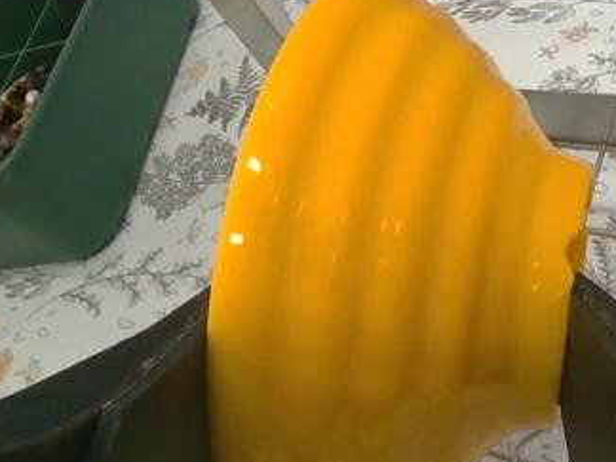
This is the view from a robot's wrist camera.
camera-to-surface at 109,141 minus camera-to-surface at 442,432?
A: 121 millimetres
B: 306 millimetres
C: 487 millimetres
D: 192 millimetres
Answer:
B: 306 millimetres
Find the depth of the surface at 350,46.
A: 62 millimetres
B: 87 millimetres
C: 124 millimetres
D: 176 millimetres
Answer:
C: 124 millimetres
Work out whether the surface at 215,109 or the bowl at 390,301 is the more distant one.
A: the bowl at 390,301
B: the surface at 215,109
Answer:
B: the surface at 215,109
In this picture, how far from the camera is the surface at 202,164?
A: 102 millimetres
B: 212 millimetres
C: 438 millimetres
Answer:
C: 438 millimetres
Q: distance between the surface at 267,143 and the bowl at 390,301?
A: 16 millimetres
B: 30 millimetres
Answer:
B: 30 millimetres
Can you tell how far the surface at 267,143 is from the camera?
A: 113 millimetres
B: 13 millimetres
C: 27 millimetres
D: 55 millimetres
Answer:
A: 113 millimetres
